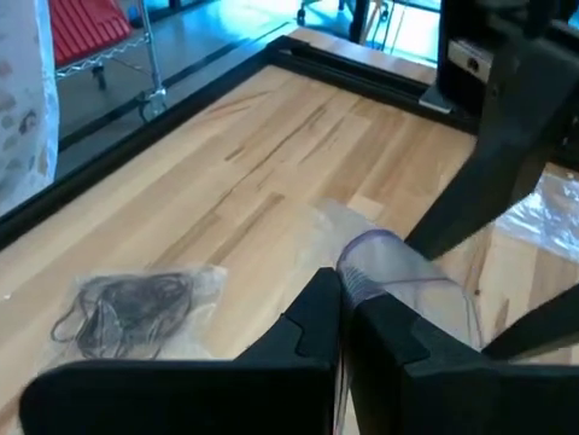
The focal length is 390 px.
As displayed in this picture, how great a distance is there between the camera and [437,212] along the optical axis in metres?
0.13

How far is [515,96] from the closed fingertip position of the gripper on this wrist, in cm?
9.1

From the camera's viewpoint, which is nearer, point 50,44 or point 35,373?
point 35,373

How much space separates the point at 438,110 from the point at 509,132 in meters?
0.53

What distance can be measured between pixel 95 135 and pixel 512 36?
6.287 feet

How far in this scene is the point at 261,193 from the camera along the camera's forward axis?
48.6 cm

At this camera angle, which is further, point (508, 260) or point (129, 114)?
point (129, 114)

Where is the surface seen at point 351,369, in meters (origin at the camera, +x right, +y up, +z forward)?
(0.013, -0.031, 0.080)

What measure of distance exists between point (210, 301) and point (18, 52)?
1182 mm

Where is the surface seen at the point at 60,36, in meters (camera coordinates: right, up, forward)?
(-0.801, 0.632, 1.368)

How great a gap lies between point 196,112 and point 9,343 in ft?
1.26

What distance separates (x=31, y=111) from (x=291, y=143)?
1.10 metres

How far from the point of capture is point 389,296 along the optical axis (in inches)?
3.29

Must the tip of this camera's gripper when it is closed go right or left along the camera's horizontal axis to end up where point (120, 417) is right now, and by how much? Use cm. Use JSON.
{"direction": "left", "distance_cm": 2.6}

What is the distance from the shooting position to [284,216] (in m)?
0.46

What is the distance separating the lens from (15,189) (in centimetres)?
136.9

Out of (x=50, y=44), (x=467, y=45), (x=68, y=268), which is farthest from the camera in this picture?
(x=50, y=44)

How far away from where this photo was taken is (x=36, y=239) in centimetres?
41.8

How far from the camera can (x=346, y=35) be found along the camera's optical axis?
2531mm

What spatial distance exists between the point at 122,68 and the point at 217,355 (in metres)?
2.17

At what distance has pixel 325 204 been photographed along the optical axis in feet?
1.57

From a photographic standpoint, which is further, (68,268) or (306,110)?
(306,110)

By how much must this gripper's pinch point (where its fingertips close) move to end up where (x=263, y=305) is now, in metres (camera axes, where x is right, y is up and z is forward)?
(-0.036, -0.065, 0.271)

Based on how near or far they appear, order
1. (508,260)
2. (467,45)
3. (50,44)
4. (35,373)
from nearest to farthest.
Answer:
(467,45)
(35,373)
(508,260)
(50,44)

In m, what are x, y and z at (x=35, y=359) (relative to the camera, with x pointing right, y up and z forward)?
(-0.217, -0.121, 0.332)

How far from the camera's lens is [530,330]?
10.3cm

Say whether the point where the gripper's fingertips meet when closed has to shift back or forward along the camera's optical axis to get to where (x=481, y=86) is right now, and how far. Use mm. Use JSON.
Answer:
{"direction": "forward", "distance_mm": 52}
